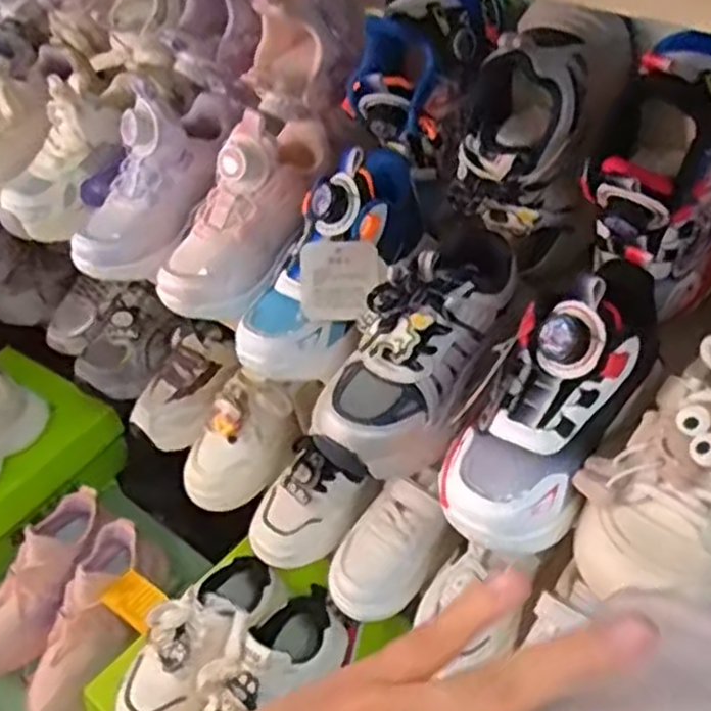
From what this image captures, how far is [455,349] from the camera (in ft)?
1.541

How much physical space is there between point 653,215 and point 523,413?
0.437 feet

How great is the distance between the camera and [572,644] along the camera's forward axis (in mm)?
216

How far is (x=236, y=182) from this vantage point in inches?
22.28

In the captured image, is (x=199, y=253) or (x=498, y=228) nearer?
(x=498, y=228)

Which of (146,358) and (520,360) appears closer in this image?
(520,360)

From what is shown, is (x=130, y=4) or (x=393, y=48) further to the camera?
(x=130, y=4)

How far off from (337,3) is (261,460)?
1.359ft

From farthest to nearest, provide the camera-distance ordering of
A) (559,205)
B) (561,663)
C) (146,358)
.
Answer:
(146,358) > (559,205) > (561,663)

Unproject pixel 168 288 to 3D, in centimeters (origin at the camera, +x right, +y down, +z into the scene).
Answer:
(-13.6, -4.9, 56.6)

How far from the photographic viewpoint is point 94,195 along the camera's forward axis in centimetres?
65.0

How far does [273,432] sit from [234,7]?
1.237 ft

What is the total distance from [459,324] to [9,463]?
2.021ft

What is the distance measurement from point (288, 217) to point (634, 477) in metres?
0.302

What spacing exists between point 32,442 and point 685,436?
2.366ft

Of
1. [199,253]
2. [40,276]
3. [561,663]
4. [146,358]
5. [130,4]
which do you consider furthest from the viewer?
[40,276]

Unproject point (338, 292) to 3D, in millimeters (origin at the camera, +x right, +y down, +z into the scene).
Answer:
(-11, -42, 517)

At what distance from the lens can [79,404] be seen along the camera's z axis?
91.9 centimetres

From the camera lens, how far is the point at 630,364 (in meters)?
0.425

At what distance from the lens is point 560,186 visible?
0.505 m

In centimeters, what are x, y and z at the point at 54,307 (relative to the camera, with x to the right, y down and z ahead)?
(-35.2, -5.6, 91.0)

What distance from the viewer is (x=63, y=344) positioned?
0.874m

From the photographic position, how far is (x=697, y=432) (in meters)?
0.394
